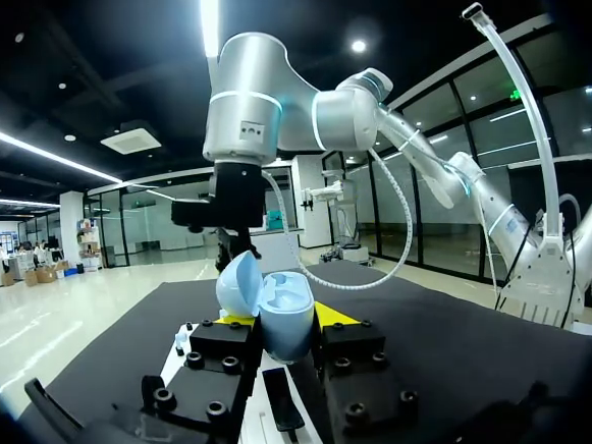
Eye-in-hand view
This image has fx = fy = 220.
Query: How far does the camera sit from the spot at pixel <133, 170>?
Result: 4.19 meters
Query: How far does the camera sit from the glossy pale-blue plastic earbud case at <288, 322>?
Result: 0.09 meters
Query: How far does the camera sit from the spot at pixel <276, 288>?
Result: 0.12 meters
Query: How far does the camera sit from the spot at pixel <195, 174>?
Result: 4.70 meters
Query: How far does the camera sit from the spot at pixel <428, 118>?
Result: 1.93 meters
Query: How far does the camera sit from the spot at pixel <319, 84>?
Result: 2.48 meters
